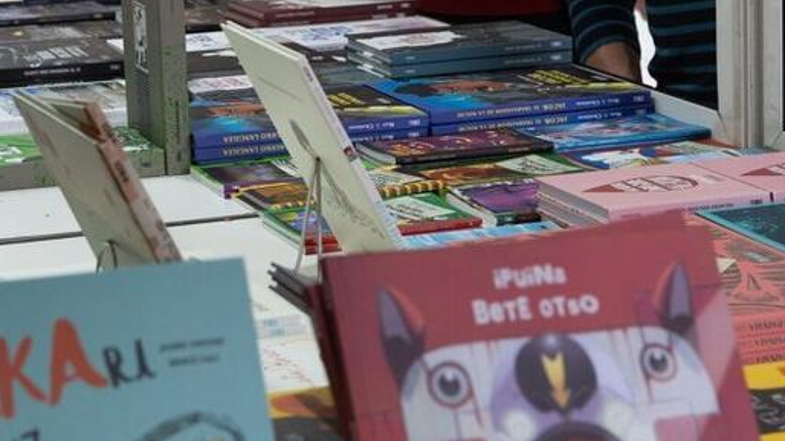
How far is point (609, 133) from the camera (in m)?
2.119
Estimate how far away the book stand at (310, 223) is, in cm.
160.6
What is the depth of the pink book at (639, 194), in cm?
181.0
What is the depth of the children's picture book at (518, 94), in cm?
223.0
